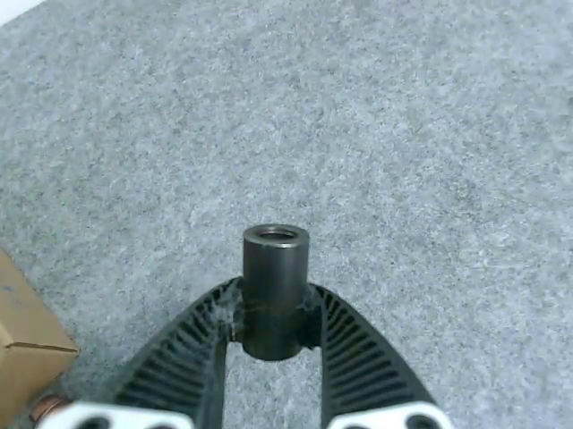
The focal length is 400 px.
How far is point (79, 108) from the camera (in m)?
0.304
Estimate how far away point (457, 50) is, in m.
0.281
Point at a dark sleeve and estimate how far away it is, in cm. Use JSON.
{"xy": [275, 254], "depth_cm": 10.6}
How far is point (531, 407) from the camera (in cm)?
19.3
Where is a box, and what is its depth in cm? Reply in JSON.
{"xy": [22, 344], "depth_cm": 19.2}
